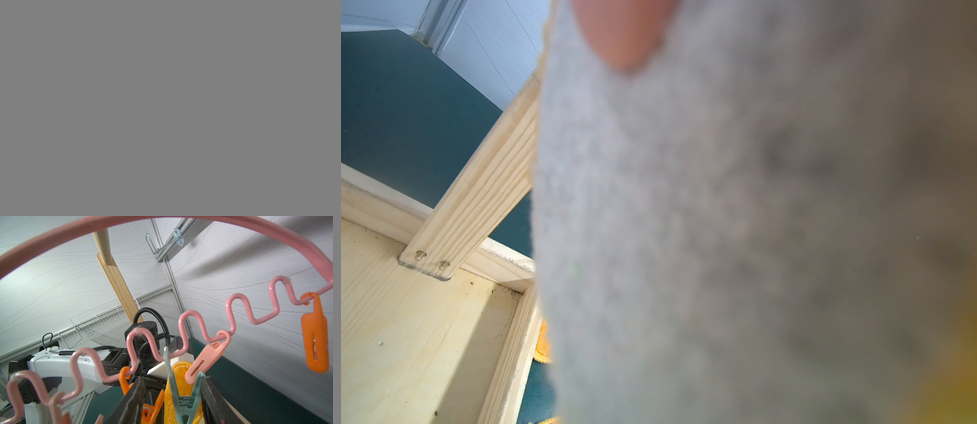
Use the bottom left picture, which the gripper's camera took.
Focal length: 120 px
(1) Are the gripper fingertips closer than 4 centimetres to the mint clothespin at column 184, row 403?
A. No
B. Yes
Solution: B
